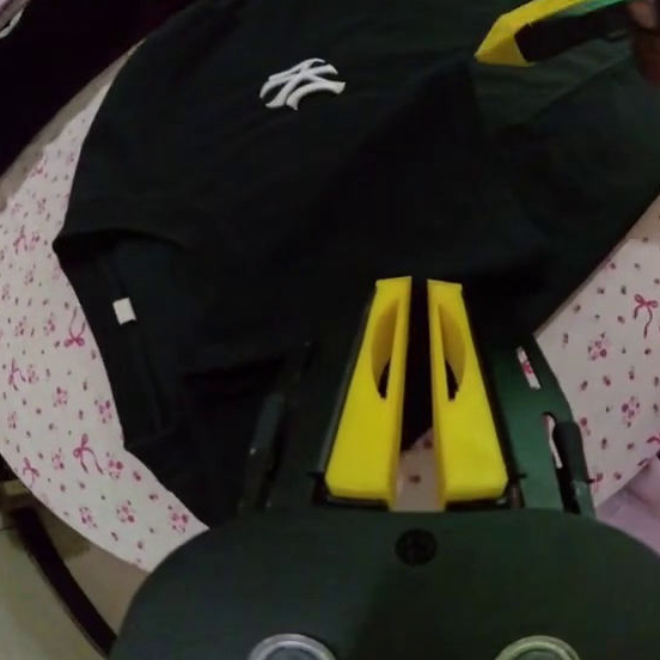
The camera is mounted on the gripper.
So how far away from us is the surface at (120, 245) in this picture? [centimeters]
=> 24.0 centimeters
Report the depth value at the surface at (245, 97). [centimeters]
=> 25.0 centimeters
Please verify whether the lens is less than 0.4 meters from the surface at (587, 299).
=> yep
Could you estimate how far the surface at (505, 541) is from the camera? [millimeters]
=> 46 millimeters
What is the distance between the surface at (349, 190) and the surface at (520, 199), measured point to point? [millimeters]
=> 124 millimeters
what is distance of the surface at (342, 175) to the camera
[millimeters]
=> 222 millimeters
